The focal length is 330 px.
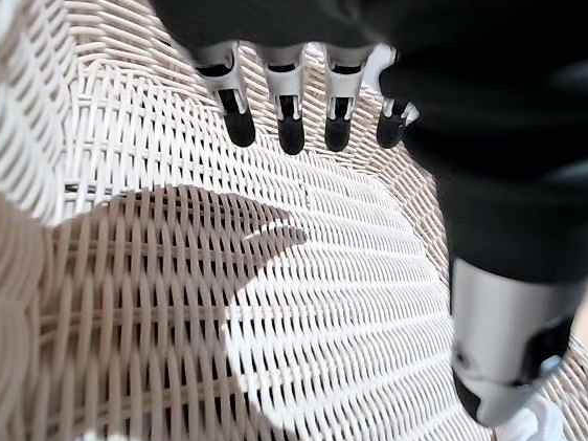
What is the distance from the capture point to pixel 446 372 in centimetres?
20.6

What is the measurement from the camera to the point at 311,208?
0.725ft

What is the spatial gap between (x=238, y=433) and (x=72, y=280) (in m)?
0.073

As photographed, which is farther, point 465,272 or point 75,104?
point 75,104

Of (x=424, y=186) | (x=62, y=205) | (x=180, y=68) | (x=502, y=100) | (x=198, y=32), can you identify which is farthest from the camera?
(x=424, y=186)

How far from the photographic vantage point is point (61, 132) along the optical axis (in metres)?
0.132

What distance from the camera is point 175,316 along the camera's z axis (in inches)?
4.65

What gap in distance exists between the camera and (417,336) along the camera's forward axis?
0.693ft

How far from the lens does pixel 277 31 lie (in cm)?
7.6

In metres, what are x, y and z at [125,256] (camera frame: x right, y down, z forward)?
(-0.062, 0.013, 0.121)

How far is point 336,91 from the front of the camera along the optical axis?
0.136m

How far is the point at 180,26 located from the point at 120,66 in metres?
0.126

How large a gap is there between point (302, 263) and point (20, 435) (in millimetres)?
131

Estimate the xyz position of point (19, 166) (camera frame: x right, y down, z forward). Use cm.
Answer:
(-7.3, -1.4, 8.9)

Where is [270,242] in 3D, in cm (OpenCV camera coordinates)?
(-1.3, 1.2, 17.7)

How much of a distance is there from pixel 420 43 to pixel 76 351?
4.46 inches

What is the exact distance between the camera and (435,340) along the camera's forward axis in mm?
220

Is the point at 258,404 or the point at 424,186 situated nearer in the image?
the point at 258,404

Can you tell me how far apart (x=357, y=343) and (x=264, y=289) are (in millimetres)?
60

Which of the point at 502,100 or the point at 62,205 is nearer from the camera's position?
the point at 502,100

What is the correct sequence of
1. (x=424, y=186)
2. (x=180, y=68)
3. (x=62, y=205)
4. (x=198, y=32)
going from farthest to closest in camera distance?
(x=424, y=186)
(x=180, y=68)
(x=62, y=205)
(x=198, y=32)

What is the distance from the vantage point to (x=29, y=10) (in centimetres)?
10.8

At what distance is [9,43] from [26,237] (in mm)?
52
